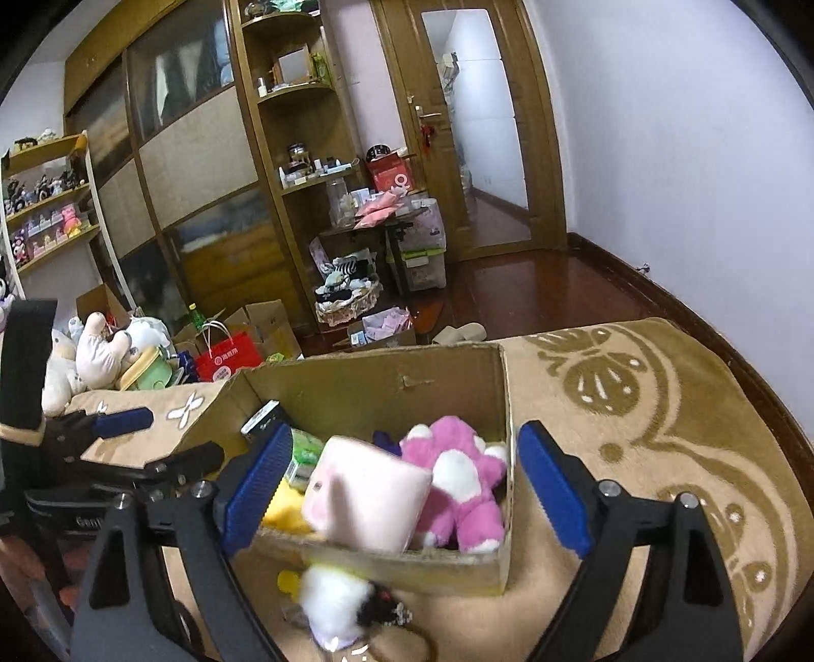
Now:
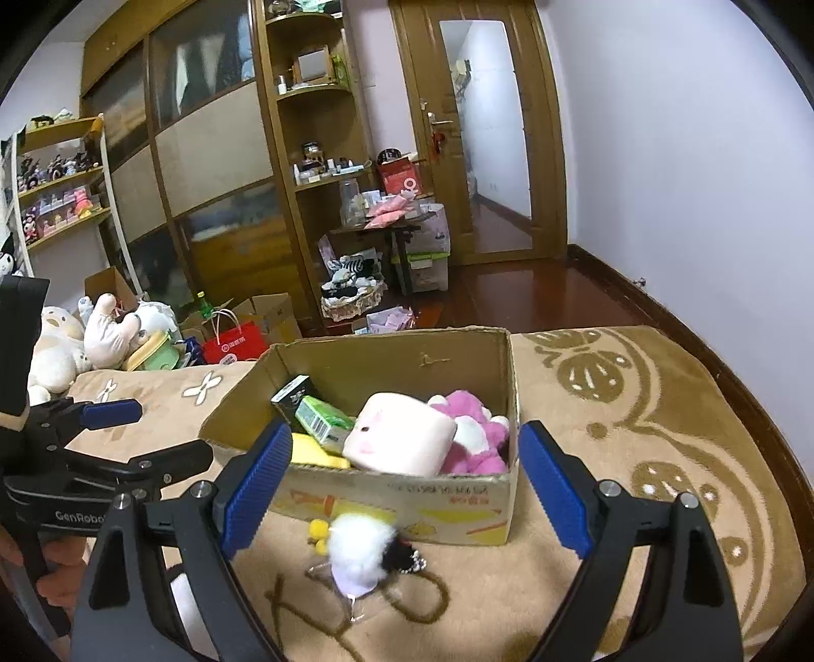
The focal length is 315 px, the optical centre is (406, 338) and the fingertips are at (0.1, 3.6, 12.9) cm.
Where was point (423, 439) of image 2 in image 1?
[387, 501]
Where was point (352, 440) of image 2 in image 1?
[307, 496]
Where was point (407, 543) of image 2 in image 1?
[389, 595]
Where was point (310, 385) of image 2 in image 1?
[282, 412]
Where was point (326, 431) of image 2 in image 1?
[294, 470]
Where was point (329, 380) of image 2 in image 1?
[303, 405]
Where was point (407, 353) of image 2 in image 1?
[385, 375]
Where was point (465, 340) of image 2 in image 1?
[450, 358]
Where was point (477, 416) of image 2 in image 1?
[468, 449]
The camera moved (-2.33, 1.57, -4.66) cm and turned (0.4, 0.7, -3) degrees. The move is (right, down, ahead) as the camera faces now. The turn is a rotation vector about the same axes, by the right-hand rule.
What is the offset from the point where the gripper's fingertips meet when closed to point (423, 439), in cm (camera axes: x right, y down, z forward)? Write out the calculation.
Match in image 1: (387, 501)
Lens distortion: too large to triangulate
Depth ~ 17.6 cm
Right of the camera ~ 1.0 cm
Down from the camera ~ 5.9 cm
Offset = (right, down, depth) - fingertips = (1.0, 5.9, 17.6) - (0.1, 3.6, 12.9) = (0.9, 2.3, 4.7) cm
Between the fingers? no
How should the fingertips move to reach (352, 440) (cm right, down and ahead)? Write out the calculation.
Match in image 1: (307, 496)
Lens distortion: too large to triangulate
Depth ~ 19.4 cm
Right of the camera ~ -3.4 cm
Down from the camera ~ 6.6 cm
Offset = (right, down, depth) - fingertips = (-3.4, 6.6, 19.4) - (0.1, 3.6, 12.9) = (-3.5, 3.0, 6.5) cm
Between the fingers? no
